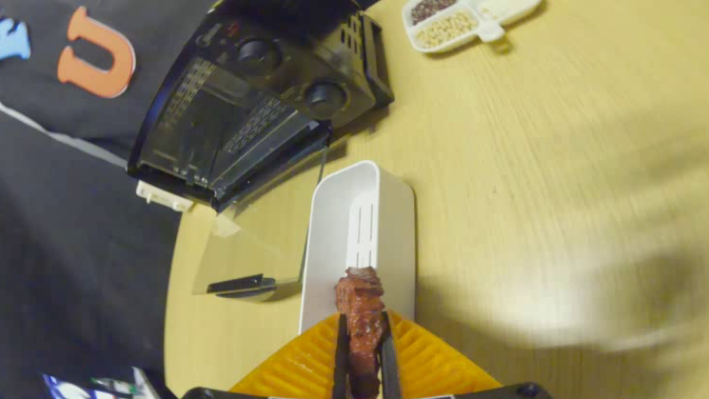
1. Camera-to-pixel (159, 258) range?
About 0.833 m.
2. Taking pixel (529, 387) as the reference, how far behind it is pixel (515, 214) in depth?
About 0.107 m.
3. camera to pixel (191, 191) distance pls
Its depth is about 0.431 m.
4. Pixel (349, 330) vs pixel (139, 76), which is nearer the lens?
Pixel (349, 330), by the look of it.
5. Pixel (191, 191) is how far from pixel (159, 258)?
Somewhere around 0.603 m.
6. Is pixel (205, 48) nearer than 0.47 m to the camera or not?
Yes.
